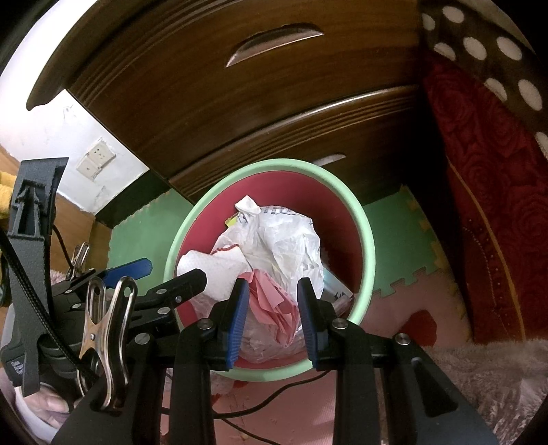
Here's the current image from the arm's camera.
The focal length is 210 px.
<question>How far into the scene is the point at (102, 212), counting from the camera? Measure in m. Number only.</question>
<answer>0.662</answer>
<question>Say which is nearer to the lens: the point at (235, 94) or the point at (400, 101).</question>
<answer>point at (235, 94)</answer>
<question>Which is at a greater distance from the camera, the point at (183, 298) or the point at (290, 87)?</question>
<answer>point at (290, 87)</answer>
